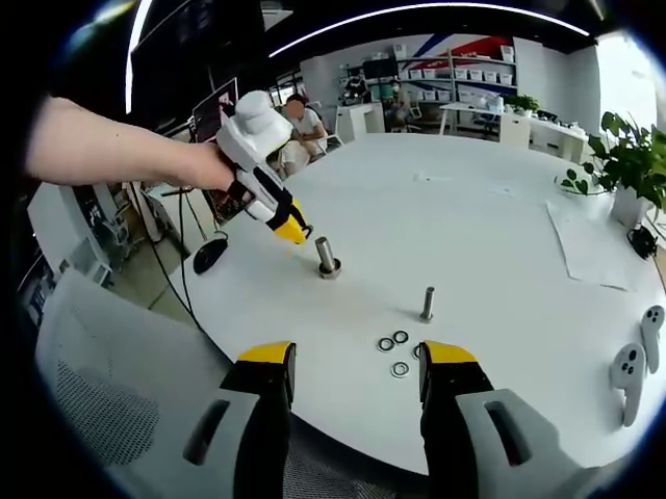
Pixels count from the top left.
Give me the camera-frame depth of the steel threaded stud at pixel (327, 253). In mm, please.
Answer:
Looks like 324mm.
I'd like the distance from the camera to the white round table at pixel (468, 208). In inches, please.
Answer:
Close to 16.9in.
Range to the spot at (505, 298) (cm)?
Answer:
25.1cm, roughly.
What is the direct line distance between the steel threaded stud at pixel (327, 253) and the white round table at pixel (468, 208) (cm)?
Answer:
They're about 32.6cm apart.
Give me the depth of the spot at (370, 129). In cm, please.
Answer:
346.7cm.
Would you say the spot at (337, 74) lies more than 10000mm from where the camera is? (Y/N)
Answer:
N
